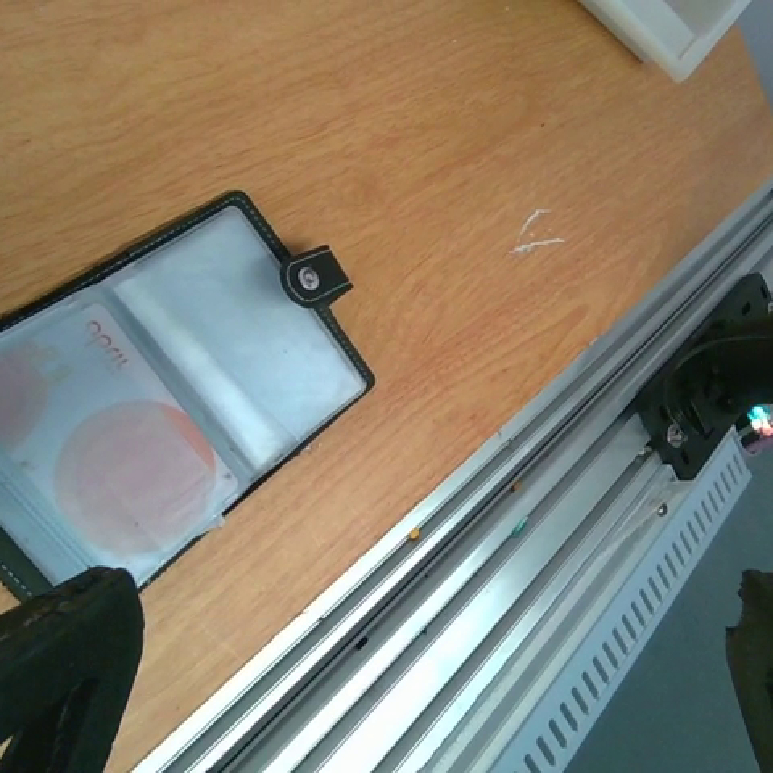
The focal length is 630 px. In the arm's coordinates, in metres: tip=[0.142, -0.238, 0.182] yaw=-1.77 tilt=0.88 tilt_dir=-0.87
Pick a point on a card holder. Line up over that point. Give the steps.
Card holder: pixel (97, 427)
Spot straight below the gripper: (165, 545)
Offset right in the image: about -0.025 m
Offset up in the image: about 0.040 m
Image right, in the arm's axes = (cos(yaw), sin(yaw)) = (cos(-1.77), sin(-1.77)) = (-0.198, -0.980)
Image up, in the arm's axes = (-sin(yaw), cos(yaw)) = (0.980, -0.198)
Move = offset right * image right + offset up * image up = -0.025 * (-0.198, -0.980) + 0.040 * (0.980, -0.198) = (0.044, 0.017) m
New position = tip + move = (0.142, -0.238) + (0.044, 0.017) = (0.186, -0.221) m
Distance to move = sqrt(0.044^2 + 0.017^2) = 0.047 m
Already lined up (within 0.02 m)? 0.047 >= 0.02, so no
